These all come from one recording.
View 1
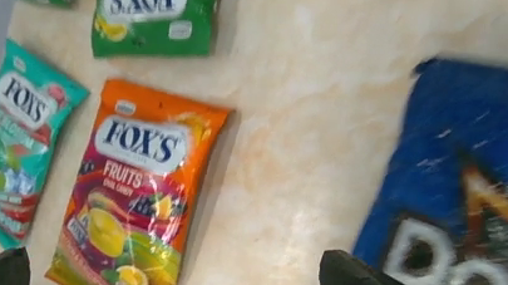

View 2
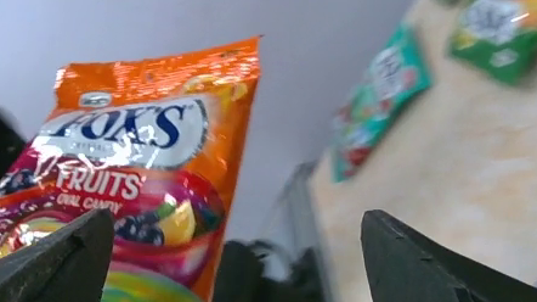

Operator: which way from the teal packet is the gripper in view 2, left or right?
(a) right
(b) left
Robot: (b)
